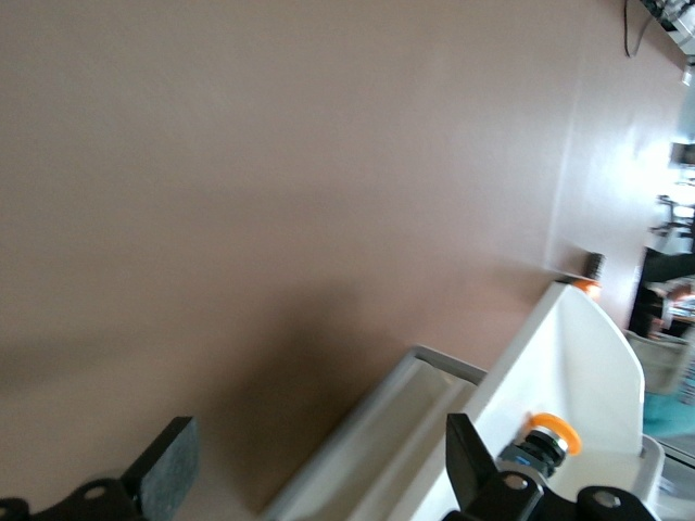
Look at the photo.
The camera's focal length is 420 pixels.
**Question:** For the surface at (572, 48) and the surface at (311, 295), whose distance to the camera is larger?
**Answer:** The surface at (572, 48).

